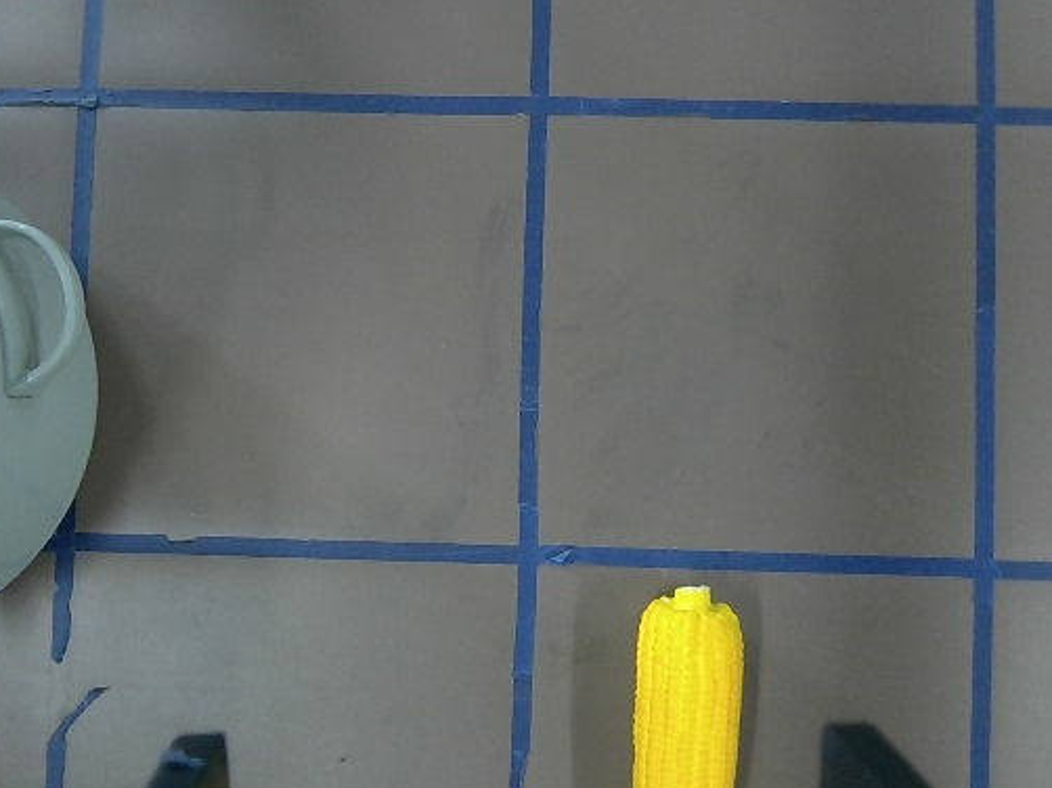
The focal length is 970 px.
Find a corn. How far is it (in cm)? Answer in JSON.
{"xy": [690, 650], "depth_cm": 46.0}
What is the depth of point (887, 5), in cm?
51.0
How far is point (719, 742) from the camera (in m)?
0.460
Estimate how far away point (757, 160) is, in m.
0.510
